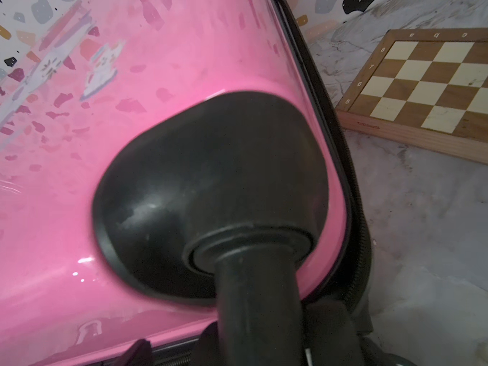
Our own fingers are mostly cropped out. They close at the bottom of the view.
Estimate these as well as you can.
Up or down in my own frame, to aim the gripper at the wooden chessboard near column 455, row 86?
up

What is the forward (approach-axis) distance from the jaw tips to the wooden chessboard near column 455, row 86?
19 cm

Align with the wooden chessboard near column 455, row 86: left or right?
right

